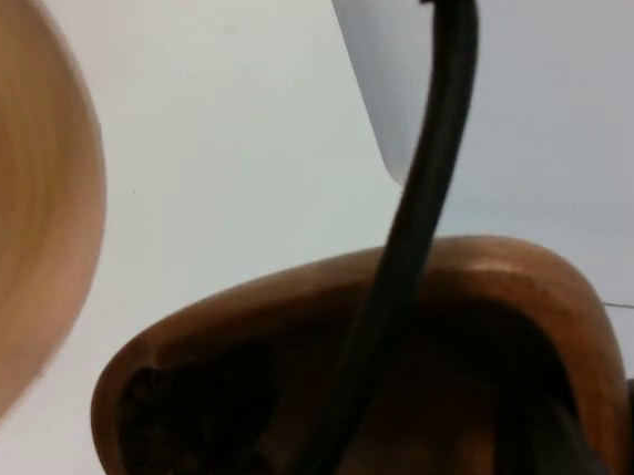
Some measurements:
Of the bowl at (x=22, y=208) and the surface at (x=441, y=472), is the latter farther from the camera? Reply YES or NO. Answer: NO
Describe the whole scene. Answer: A brown container with a rounded rim and a dark interior fills the lower part of the view, and a long black bar passes in front of it. A blurred tan rounded object is at the left edge. The background is a plain pale surface, with a light grey area at the upper right.
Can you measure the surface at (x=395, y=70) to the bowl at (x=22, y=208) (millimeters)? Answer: about 311 mm
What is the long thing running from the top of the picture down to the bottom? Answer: A black, slightly curved bar
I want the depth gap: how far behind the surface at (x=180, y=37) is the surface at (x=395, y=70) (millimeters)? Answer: about 139 mm
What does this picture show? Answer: A close-up of a brown container with dark contents on a pale surface, with a black bar crossing in front of it and a blurred tan object at the left edge.
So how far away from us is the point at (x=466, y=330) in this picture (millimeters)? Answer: about 114 mm
